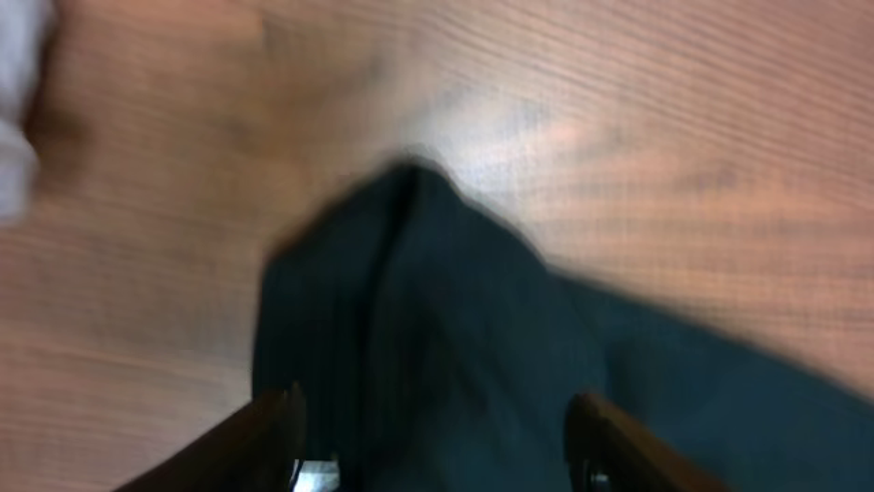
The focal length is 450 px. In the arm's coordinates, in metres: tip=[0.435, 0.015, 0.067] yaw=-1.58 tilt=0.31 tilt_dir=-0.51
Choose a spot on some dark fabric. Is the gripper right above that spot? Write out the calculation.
Dark fabric: pixel (441, 342)
Where the gripper would land: (406, 305)
Gap right in the picture: about 0.013 m
Gap up in the picture: about -0.016 m
Picture right, in the arm's axes = (cos(yaw), sin(yaw)) = (cos(-1.58), sin(-1.58)) = (-0.009, -1.000)
Picture up, in the arm's axes = (-sin(yaw), cos(yaw)) = (1.000, -0.009)
Move = gap right * picture right + gap up * picture up = 0.013 * (-0.009, -1.000) + (-0.016) * (1.000, -0.009) = (-0.016, -0.013) m
Target = tip + move = (0.435, 0.015) + (-0.016, -0.013) = (0.419, 0.002) m
Length of the move = sqrt((-0.016)^2 + (-0.013)^2) = 0.021 m
Lined up (within 0.02 m)? 0.021 >= 0.02, so no
